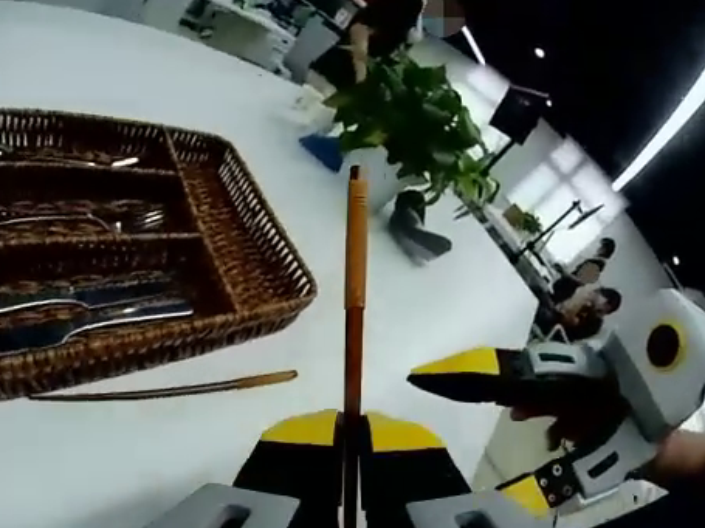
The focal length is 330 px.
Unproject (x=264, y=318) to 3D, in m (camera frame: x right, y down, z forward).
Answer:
(-0.075, 0.047, 0.271)

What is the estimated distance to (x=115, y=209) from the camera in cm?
25.5

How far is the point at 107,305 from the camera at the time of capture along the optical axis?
0.201 meters

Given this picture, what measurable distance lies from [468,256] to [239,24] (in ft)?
7.891

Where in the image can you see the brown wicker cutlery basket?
(275, 301)

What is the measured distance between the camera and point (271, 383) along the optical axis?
27.4 centimetres

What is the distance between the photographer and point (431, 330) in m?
0.535

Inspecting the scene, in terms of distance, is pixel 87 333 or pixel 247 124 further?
pixel 247 124

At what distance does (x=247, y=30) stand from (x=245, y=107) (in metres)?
1.991

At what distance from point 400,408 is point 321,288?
178 millimetres

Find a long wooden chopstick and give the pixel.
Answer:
(355, 301)

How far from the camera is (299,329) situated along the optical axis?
0.344 m

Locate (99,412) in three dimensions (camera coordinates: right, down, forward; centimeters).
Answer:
(-16.9, 10.2, 15.5)

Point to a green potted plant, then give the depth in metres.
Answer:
[422, 121], 0.514 metres

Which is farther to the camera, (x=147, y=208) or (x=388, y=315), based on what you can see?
(x=388, y=315)

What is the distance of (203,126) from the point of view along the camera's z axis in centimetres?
46.8

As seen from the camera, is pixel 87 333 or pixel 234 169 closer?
pixel 87 333

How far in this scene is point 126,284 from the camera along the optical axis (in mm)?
224

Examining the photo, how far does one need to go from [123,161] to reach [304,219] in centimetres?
28.1

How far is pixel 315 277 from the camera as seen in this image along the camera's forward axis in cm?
42.1
